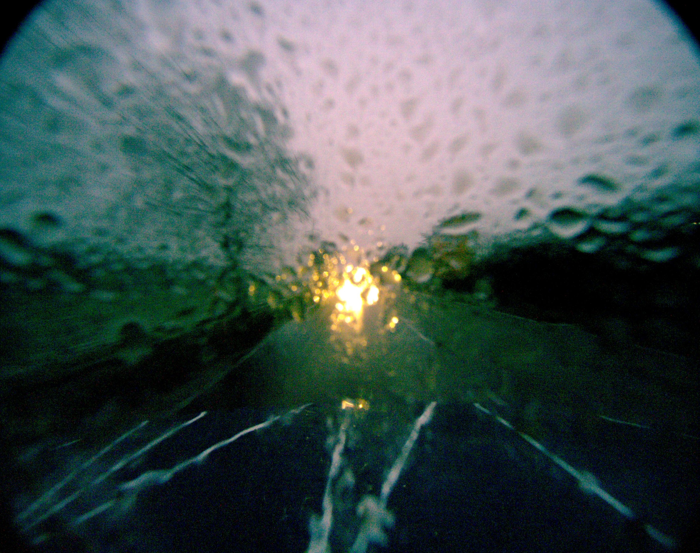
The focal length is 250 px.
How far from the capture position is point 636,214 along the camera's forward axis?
10027 millimetres

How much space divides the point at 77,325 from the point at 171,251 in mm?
21374

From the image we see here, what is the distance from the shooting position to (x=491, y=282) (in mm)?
19839

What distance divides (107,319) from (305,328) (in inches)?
1020

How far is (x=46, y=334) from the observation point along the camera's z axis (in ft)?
53.7

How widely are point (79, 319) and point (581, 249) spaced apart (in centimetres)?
3847

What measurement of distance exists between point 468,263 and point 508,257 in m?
3.12

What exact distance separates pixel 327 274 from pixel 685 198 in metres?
52.8

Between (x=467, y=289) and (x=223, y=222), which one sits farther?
(x=467, y=289)

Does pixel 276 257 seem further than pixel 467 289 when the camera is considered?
No

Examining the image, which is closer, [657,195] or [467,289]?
[657,195]

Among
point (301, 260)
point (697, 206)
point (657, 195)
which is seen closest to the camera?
point (697, 206)

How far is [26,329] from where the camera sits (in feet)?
60.5

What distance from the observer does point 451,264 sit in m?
22.0

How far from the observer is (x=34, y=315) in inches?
1078

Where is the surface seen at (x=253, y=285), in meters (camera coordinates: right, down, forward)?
(-4.90, 0.32, 12.35)

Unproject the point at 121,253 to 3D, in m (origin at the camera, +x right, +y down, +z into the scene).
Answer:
(-8.34, -0.94, 8.90)

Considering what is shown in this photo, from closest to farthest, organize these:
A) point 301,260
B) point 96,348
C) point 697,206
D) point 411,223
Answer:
point 697,206 < point 96,348 < point 411,223 < point 301,260

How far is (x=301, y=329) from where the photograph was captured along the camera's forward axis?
317 inches

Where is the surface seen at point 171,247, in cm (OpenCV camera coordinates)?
(-577, -101, 786)

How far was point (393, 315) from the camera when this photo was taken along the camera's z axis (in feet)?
33.3

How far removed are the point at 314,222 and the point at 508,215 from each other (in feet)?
51.6

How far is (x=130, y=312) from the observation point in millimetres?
27137
